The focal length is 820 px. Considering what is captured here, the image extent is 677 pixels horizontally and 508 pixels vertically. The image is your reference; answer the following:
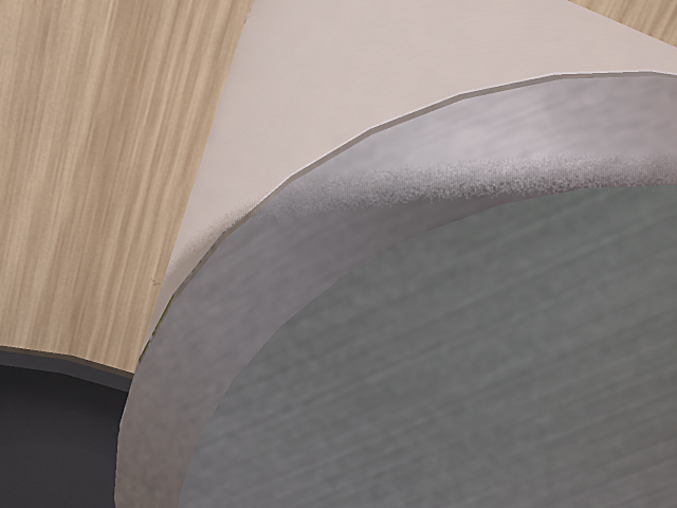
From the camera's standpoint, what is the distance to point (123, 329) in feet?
0.62

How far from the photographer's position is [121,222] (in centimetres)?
17.9

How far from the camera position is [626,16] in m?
0.17

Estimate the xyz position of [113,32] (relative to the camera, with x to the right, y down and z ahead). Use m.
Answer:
(-0.045, -0.044, 0.163)

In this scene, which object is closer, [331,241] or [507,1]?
[331,241]

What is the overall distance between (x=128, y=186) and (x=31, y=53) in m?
0.03

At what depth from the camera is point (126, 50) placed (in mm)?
164

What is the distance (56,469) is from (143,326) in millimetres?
45

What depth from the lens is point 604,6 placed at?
16.6 cm

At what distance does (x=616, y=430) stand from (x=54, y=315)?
16.6 centimetres

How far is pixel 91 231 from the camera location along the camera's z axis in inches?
7.08

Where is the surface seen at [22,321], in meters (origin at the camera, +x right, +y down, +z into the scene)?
(-0.073, 0.016, 0.188)

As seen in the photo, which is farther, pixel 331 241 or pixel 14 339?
pixel 14 339

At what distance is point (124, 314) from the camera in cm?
18.9

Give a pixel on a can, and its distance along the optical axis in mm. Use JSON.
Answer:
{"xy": [454, 271], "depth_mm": 39}

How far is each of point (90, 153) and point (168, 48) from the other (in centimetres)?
2.9

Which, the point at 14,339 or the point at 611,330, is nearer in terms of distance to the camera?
the point at 611,330

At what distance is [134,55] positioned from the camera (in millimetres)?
165
